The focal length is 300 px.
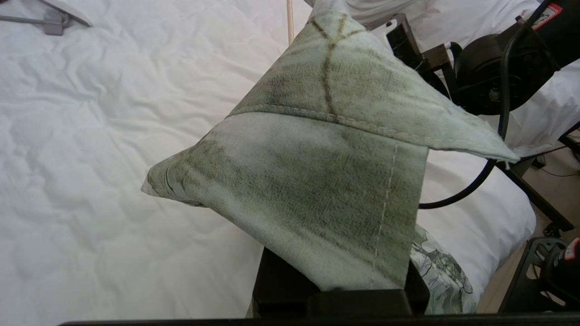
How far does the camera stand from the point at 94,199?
40.5 cm

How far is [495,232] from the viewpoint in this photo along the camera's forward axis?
51.2cm

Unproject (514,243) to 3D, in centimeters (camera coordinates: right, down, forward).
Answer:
(40.9, 14.2, 52.8)

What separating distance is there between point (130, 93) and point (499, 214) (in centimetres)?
69.5

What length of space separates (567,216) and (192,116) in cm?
166.3

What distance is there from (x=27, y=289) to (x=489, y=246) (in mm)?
666

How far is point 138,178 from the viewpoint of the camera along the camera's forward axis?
1.413ft

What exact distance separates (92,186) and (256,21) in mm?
492

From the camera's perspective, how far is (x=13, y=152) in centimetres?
42.2

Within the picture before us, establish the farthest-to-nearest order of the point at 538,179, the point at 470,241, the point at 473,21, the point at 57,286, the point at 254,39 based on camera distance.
the point at 538,179 > the point at 473,21 > the point at 254,39 > the point at 470,241 > the point at 57,286

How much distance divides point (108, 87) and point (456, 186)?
2.096 feet

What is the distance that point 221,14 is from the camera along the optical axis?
67.4 centimetres

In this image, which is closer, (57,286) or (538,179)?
(57,286)

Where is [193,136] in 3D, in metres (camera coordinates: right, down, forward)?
(-0.160, -0.050, 0.486)

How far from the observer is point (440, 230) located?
472 mm

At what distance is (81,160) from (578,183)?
2003 millimetres

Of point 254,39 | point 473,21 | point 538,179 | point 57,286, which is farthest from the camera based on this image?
point 538,179

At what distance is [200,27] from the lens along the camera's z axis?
63.5cm

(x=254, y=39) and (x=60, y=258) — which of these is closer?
(x=60, y=258)

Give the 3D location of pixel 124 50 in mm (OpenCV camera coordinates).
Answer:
(-318, -223, 563)

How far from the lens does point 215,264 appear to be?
388 millimetres

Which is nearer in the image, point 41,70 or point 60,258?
point 60,258

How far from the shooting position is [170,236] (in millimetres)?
397
